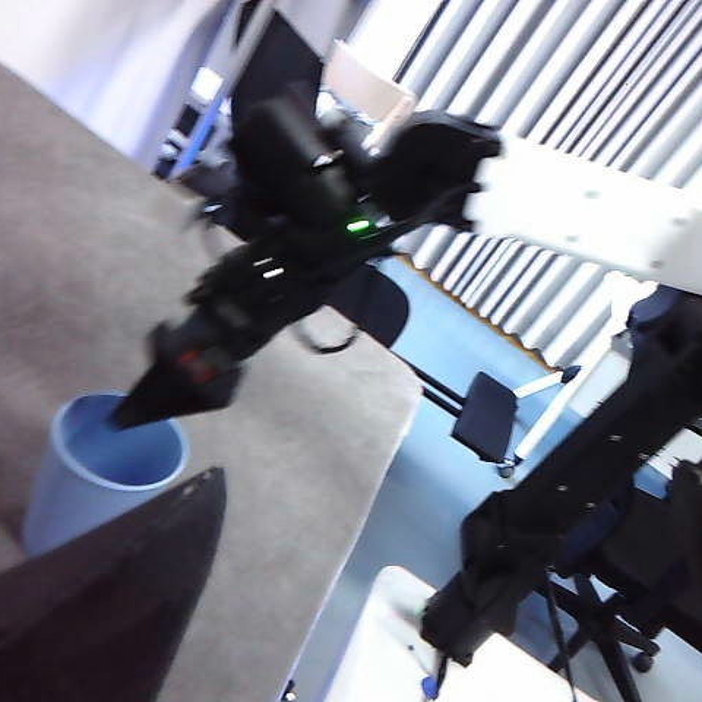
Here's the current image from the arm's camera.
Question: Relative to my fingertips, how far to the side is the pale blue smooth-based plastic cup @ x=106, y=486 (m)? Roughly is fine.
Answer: Left 0.21 meters

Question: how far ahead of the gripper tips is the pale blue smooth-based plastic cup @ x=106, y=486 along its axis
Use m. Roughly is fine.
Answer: Roughly 0.24 meters

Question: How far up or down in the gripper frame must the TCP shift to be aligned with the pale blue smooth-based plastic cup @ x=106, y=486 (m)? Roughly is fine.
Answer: Down 0.15 meters

